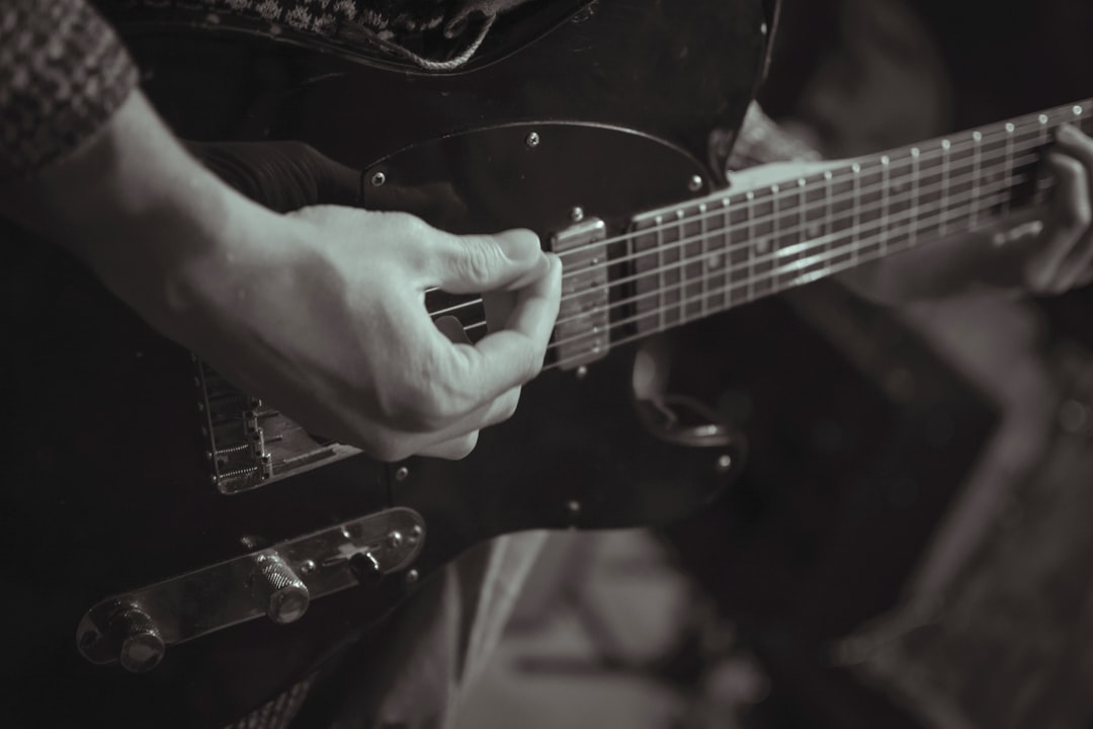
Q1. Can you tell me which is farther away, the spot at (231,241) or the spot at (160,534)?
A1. the spot at (160,534)

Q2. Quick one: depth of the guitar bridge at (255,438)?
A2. 54.8 cm

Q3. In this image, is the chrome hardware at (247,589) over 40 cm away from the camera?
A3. yes

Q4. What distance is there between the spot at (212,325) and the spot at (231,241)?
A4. 3.2 cm

